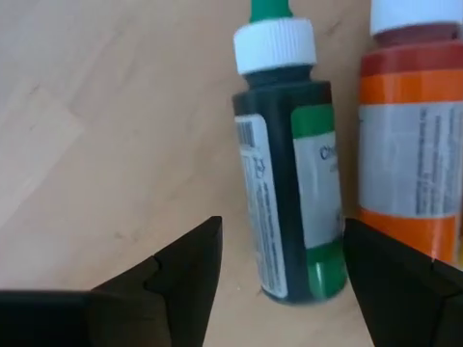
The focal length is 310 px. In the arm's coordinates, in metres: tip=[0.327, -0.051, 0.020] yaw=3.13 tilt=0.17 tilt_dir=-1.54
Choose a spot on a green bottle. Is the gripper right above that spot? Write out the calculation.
Green bottle: pixel (293, 173)
Spot straight below the gripper: (281, 230)
Error right in the picture ≈ 0.003 m
Error up in the picture ≈ 0.021 m
Picture right, in the arm's axes = (cos(yaw), sin(yaw)) = (cos(3.13), sin(3.13)) = (-1.000, 0.012)
Picture up, in the arm's axes = (-sin(yaw), cos(yaw)) = (-0.012, -1.000)
Move = error right × picture right + error up × picture up = 0.003 × (-1.000, 0.012) + 0.021 × (-0.012, -1.000) = (-0.003, -0.021) m
New position = tip + move = (0.327, -0.051) + (-0.003, -0.021) = (0.324, -0.072) m
Length of the move = √((-0.003)² + (-0.021)²) = 0.021 m
Lined up (within 0.02 m)? 0.021 ≥ 0.02, so no
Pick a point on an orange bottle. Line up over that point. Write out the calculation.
Orange bottle: pixel (414, 136)
Spot straight below the gripper: (281, 230)
Error right in the picture ≈ 0.041 m
Error up in the picture ≈ 0.032 m
Picture right, in the arm's axes = (cos(yaw), sin(yaw)) = (cos(3.13), sin(3.13)) = (-1.000, 0.012)
Picture up, in the arm's axes = (-sin(yaw), cos(yaw)) = (-0.012, -1.000)
Move = error right × picture right + error up × picture up = 0.041 × (-1.000, 0.012) + 0.032 × (-0.012, -1.000) = (-0.041, -0.032) m
New position = tip + move = (0.327, -0.051) + (-0.041, -0.032) = (0.286, -0.083) m
Length of the move = √((-0.041)² + (-0.032)²) = 0.052 m
Lined up to begin with (within 0.02 m)? 0.052 ≥ 0.02, so no
